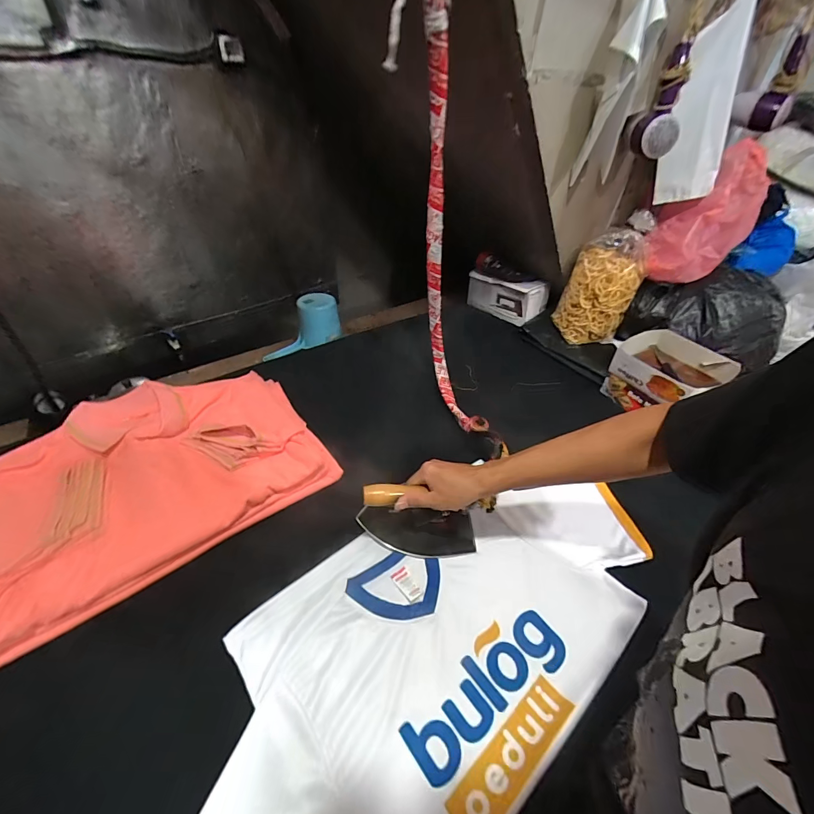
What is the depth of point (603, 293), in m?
0.975
